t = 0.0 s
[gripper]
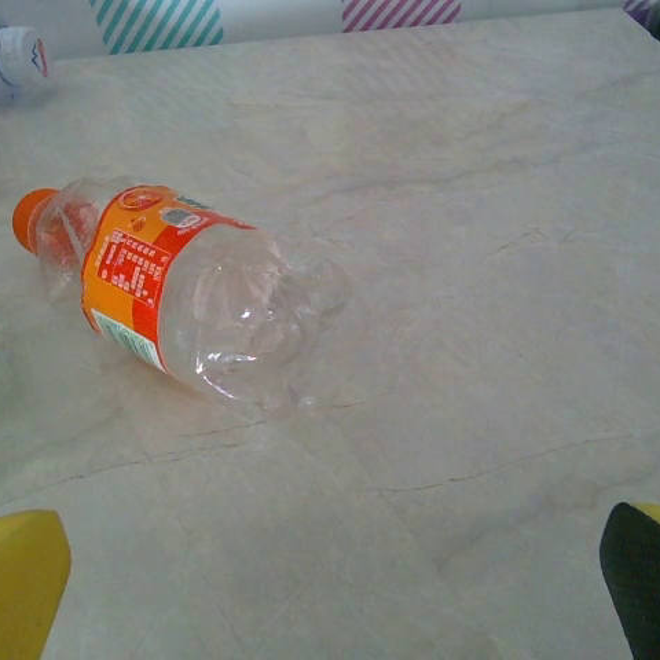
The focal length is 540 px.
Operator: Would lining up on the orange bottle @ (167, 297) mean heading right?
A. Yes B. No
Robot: B
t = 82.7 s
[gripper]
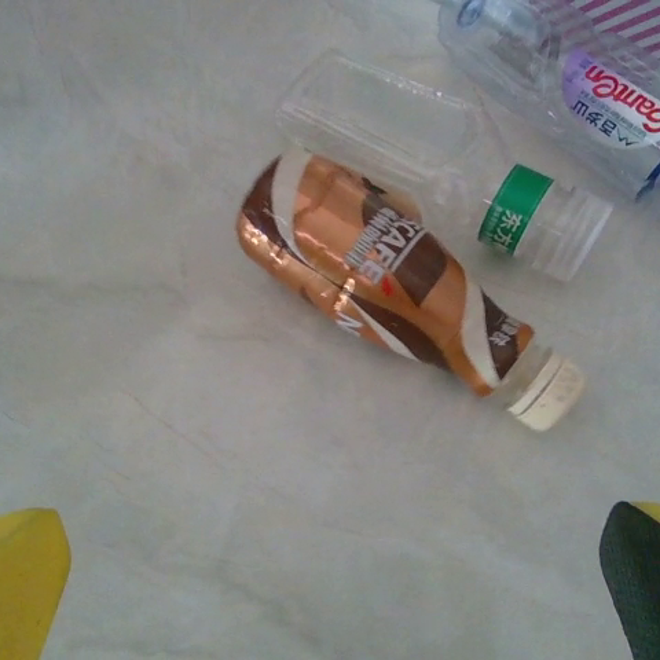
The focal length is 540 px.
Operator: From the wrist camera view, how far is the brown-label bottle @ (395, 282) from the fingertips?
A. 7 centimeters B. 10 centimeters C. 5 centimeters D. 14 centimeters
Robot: D
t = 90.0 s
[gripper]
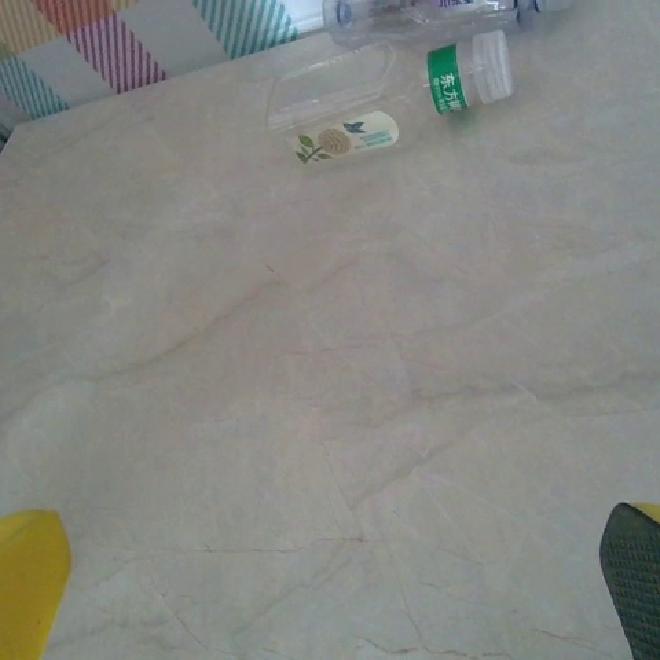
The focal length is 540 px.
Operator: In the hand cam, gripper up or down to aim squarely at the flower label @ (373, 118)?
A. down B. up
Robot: B
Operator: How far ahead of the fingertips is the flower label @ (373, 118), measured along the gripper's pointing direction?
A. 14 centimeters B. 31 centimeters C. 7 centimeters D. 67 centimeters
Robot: B
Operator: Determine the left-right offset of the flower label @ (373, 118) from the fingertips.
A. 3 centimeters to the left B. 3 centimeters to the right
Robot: B
